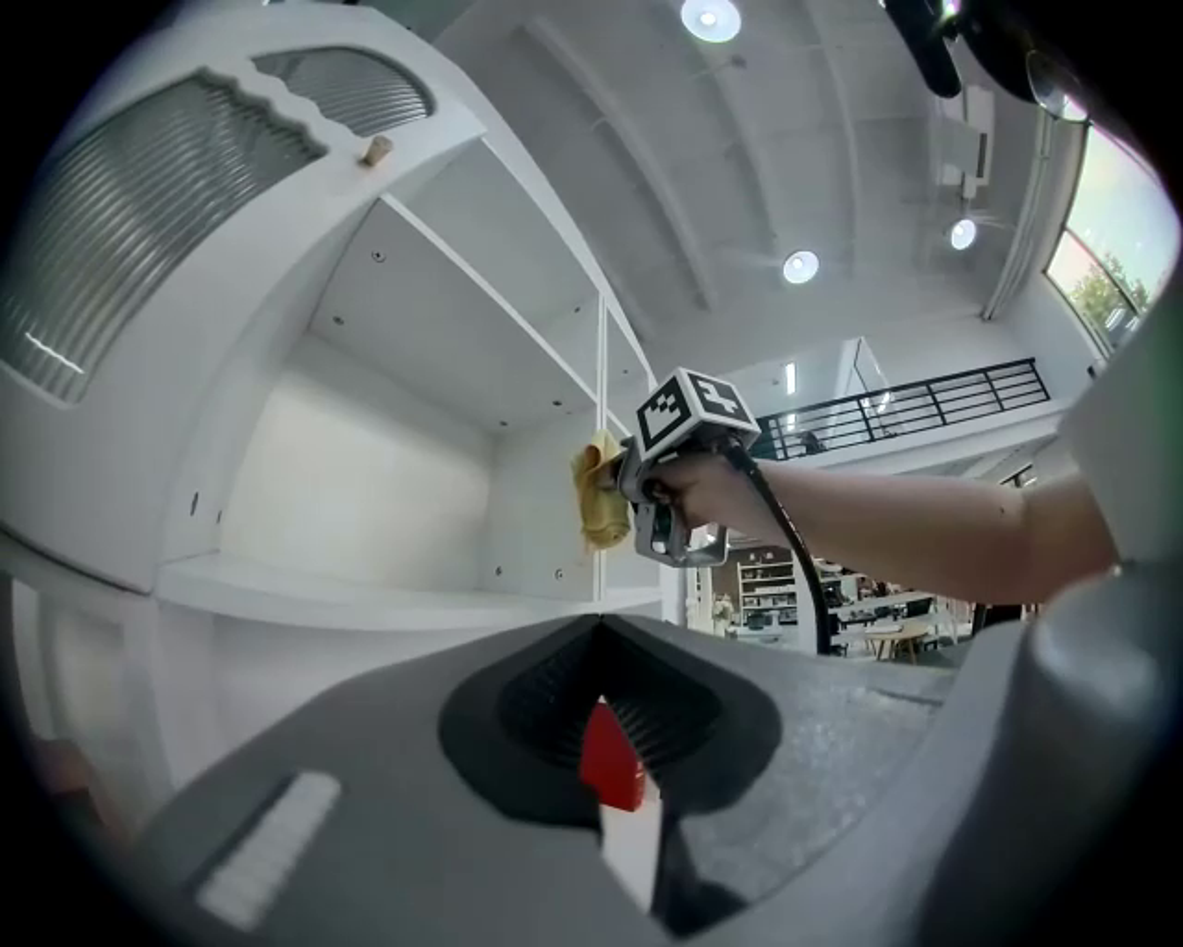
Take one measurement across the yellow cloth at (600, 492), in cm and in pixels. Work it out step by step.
Physical size: about 13.9 cm
Opposite edges: (593, 438), (608, 548)
Size in pixels = sqrt((608 - 593)^2 + (548 - 438)^2) = 111 px
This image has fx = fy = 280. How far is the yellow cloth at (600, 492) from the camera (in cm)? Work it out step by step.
Distance from the camera = focal length * physical size / size in pixels = 280 * 13.9 / 111 = 35.1 cm
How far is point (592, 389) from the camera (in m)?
0.46
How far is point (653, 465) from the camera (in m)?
0.24
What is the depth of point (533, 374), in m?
0.38
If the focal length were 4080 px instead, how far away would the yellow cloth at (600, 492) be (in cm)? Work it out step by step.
Distance from the camera = focal length * physical size / size in pixels = 4080 * 13.9 / 111 = 510.9 cm
